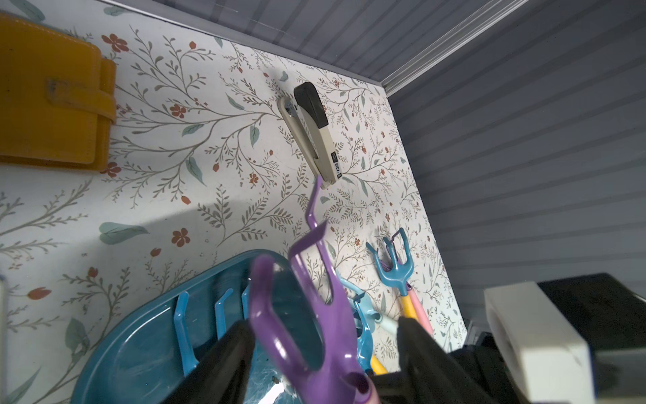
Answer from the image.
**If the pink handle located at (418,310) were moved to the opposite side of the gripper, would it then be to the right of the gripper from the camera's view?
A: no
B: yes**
A: no

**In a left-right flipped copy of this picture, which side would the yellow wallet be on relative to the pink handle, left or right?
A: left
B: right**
B: right

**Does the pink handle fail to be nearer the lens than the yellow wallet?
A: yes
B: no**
A: yes

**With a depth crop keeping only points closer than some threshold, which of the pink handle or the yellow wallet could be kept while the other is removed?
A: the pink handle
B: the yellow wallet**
B: the yellow wallet

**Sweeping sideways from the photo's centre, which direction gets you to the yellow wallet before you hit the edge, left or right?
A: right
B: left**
B: left

